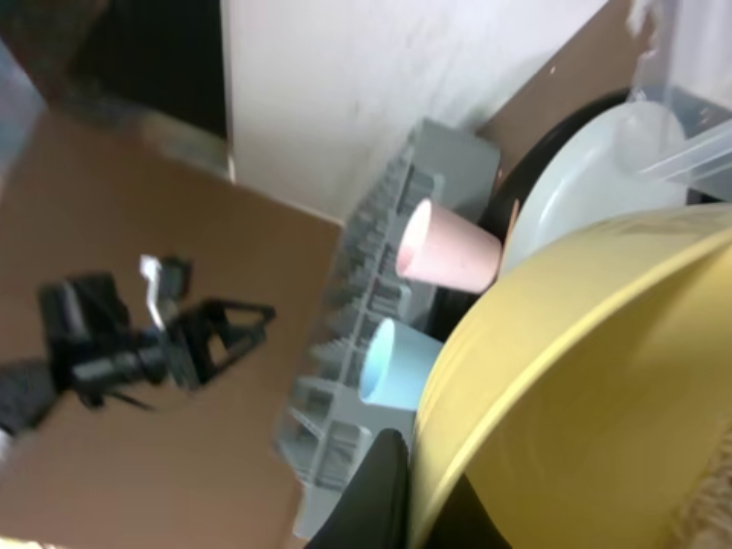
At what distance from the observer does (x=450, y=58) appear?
1.913 feet

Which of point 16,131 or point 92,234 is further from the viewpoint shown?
point 16,131

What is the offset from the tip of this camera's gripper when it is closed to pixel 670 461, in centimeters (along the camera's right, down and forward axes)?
(7.8, 1.9, 3.9)

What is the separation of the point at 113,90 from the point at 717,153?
3.741 ft

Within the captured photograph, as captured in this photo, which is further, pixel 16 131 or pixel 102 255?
pixel 16 131

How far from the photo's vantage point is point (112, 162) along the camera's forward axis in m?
1.16

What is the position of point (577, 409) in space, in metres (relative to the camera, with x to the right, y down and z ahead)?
(0.058, 0.037, 0.130)

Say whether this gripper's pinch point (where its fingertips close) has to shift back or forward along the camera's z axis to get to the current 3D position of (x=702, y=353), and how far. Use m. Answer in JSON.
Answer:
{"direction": "forward", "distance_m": 0.030}

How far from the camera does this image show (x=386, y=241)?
0.53 m

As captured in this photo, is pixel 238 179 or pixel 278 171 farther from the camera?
pixel 238 179

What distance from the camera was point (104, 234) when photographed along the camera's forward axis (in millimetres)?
1123

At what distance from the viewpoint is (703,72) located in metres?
0.17

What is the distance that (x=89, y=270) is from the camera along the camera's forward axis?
3.606 feet

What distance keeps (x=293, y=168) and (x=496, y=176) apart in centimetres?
56.4

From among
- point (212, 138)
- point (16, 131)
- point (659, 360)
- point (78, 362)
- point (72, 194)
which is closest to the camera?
point (659, 360)

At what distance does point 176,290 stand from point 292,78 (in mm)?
375

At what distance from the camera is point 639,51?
14.09 inches

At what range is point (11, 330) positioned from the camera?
1046 millimetres

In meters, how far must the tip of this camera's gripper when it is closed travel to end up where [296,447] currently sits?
0.76

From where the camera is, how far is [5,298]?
3.457 ft

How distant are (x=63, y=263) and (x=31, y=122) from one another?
1.057 ft

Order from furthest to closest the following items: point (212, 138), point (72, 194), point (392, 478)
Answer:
point (72, 194)
point (212, 138)
point (392, 478)

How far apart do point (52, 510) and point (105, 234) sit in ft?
1.82

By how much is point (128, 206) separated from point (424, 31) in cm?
84.3

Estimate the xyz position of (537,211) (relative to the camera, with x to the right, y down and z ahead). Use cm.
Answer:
(14.1, -5.2, 39.5)

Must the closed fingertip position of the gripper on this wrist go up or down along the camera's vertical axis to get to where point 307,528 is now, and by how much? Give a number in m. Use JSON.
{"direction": "down", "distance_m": 0.200}

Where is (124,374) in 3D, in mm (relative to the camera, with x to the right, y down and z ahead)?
(-252, 105, 543)
